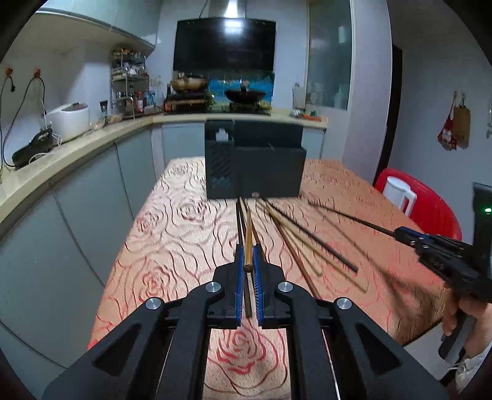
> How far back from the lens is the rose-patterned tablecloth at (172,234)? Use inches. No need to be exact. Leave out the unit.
12
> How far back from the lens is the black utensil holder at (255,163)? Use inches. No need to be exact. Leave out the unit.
15
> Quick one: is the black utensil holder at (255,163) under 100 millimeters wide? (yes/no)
No
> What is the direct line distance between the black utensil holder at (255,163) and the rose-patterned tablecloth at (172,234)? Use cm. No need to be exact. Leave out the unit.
21
